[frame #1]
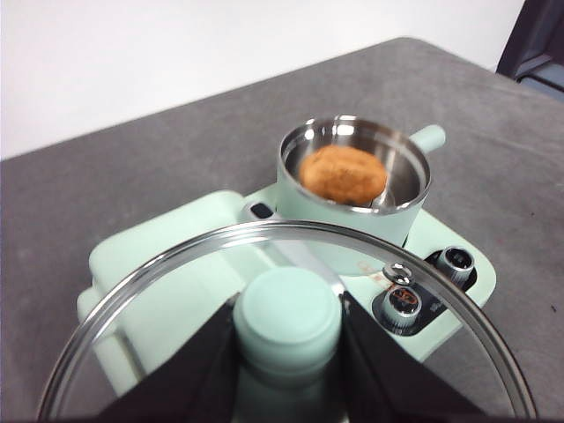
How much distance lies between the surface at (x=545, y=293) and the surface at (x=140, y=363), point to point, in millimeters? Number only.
454
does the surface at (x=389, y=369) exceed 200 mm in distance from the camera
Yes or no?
no
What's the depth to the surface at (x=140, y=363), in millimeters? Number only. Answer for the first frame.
313
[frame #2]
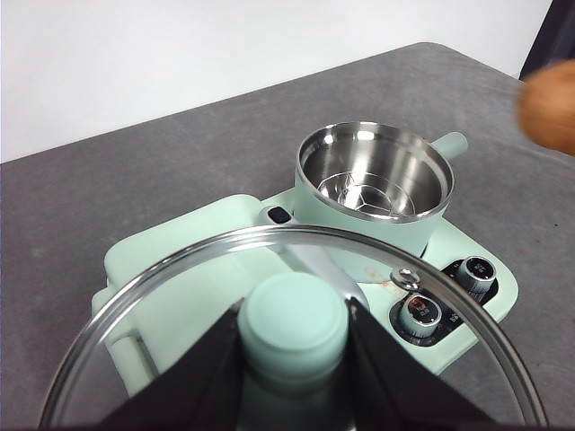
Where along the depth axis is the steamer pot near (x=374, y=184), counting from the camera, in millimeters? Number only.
466
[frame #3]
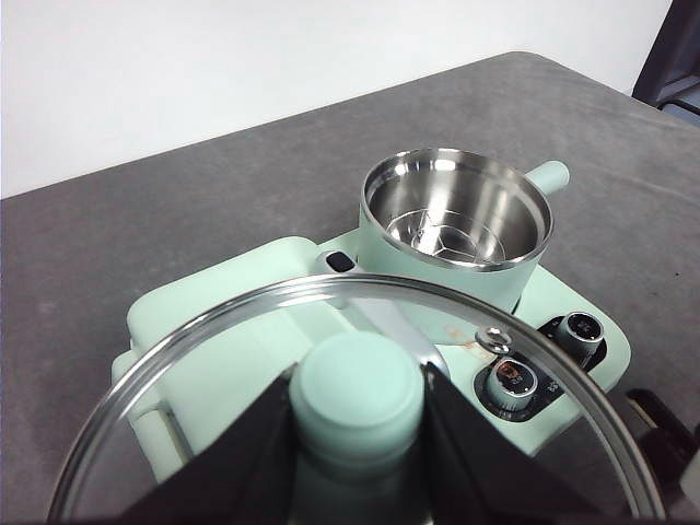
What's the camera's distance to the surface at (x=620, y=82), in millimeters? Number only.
1411
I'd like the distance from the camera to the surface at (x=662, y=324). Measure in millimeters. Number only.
520
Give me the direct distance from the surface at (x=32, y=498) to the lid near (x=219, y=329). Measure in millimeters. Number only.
299
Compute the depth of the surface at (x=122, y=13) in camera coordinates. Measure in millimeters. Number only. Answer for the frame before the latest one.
571
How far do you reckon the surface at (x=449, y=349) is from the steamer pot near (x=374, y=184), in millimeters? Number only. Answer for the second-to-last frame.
192
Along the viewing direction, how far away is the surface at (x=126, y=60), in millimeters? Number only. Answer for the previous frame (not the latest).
613
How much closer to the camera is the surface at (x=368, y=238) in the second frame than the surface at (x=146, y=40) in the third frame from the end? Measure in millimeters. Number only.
434
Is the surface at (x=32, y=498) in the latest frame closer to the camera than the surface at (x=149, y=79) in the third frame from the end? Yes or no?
yes
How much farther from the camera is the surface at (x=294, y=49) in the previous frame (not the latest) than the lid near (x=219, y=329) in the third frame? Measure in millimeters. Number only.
618
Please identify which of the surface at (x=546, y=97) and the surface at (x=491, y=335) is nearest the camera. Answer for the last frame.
surface at (x=491, y=335)
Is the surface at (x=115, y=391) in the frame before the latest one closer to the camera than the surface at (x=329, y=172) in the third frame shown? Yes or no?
yes
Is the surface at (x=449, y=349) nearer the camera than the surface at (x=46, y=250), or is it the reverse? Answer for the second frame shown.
surface at (x=449, y=349)
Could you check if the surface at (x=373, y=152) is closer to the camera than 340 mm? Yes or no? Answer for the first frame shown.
no
